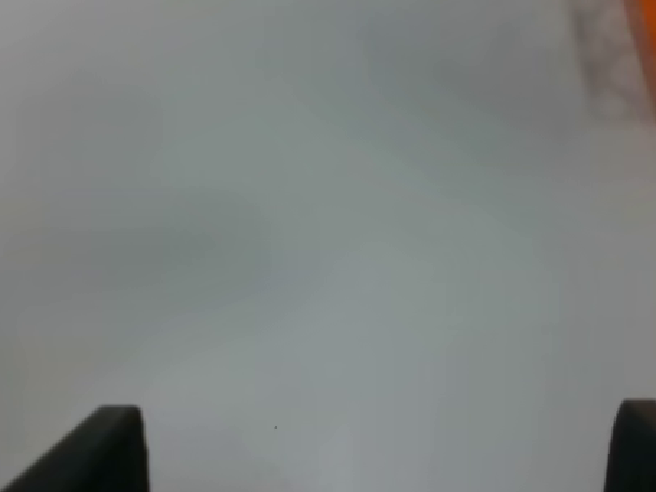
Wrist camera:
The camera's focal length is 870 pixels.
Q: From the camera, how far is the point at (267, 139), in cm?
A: 42.4 cm
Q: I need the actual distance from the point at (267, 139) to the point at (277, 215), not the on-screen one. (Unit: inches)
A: 1.8 in
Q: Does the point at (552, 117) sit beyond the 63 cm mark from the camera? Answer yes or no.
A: no
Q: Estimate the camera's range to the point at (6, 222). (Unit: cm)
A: 39.5 cm
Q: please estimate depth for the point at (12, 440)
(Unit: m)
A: 0.343 m
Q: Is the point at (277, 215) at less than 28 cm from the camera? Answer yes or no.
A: no
